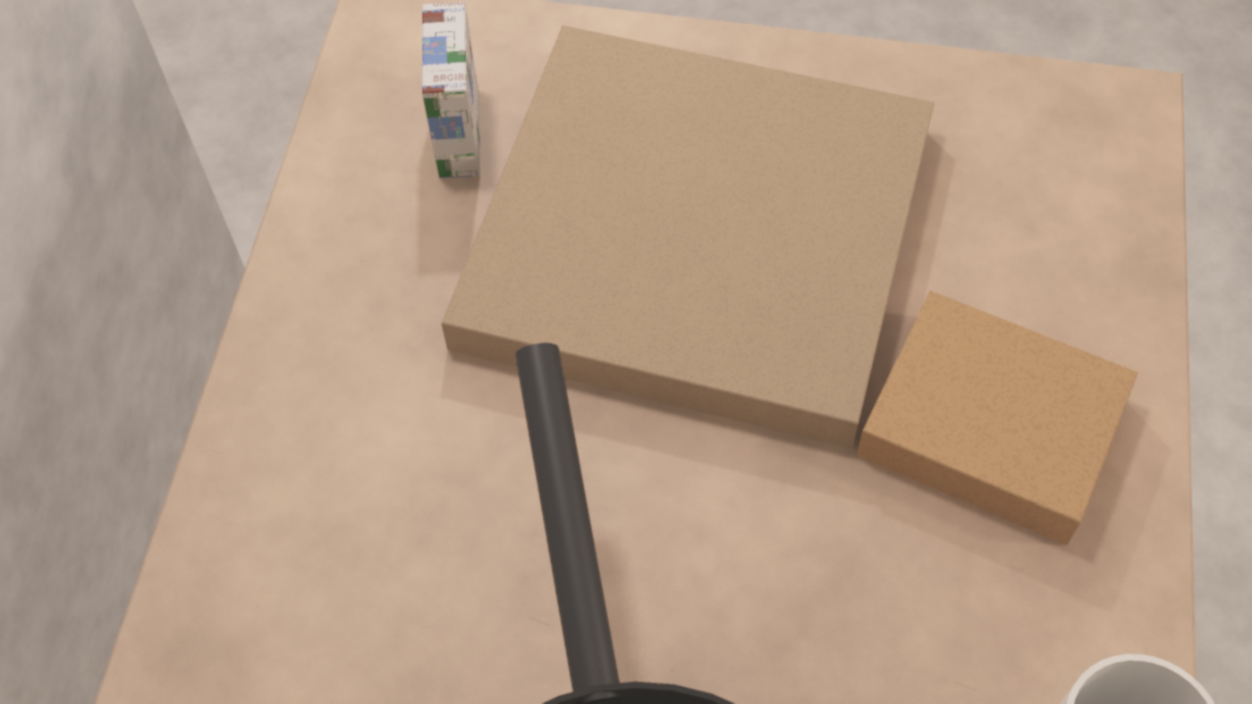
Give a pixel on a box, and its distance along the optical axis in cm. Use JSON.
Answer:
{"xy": [998, 416], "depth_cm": 84.7}

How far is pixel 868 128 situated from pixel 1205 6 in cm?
127.0

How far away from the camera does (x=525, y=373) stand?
2.431ft

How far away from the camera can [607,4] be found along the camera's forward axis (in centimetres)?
203.7

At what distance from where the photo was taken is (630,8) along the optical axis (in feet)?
6.669

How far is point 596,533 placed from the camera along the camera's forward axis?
85.0 centimetres

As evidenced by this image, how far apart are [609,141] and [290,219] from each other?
0.206 m

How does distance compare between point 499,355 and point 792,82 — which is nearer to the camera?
point 499,355

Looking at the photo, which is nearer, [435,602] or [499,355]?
[435,602]

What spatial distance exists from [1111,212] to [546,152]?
0.352 meters

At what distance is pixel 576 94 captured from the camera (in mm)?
968

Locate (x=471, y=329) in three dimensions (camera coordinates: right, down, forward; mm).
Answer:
(-89, -13, 881)

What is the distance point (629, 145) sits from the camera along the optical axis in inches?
37.26

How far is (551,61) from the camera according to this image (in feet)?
3.221

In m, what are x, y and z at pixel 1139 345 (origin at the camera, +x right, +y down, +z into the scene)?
(0.303, -0.004, 0.905)

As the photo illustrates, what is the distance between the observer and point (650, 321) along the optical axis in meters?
0.882

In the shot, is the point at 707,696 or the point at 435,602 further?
the point at 435,602

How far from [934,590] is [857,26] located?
1312 millimetres
